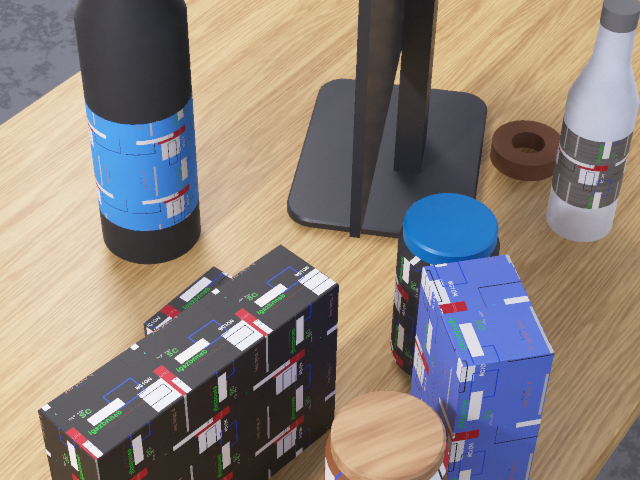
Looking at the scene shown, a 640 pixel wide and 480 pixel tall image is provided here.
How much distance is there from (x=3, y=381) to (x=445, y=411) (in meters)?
0.365

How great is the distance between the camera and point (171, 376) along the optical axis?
85.7 centimetres

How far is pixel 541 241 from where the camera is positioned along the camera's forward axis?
118.7 centimetres

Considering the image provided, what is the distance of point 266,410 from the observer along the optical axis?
0.935 meters

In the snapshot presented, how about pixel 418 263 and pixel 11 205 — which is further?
pixel 11 205

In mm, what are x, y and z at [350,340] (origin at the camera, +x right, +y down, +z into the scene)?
(25, 83, 1096)

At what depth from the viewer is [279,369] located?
0.920 metres

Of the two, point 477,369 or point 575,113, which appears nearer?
point 477,369

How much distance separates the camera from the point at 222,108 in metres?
1.322

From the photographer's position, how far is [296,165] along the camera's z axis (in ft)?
4.131

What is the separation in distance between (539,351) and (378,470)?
13.6 centimetres

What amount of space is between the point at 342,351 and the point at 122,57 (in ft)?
0.973

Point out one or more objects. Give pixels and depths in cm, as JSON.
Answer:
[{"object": "monitor", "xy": [400, 159], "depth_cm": 122.9}]

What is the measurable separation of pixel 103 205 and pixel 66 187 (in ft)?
0.363

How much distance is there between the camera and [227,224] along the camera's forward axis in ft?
3.928

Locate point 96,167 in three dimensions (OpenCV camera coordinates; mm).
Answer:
(-188, -61, 1110)

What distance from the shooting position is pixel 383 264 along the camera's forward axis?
3.813ft

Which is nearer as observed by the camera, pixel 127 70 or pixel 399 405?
pixel 399 405
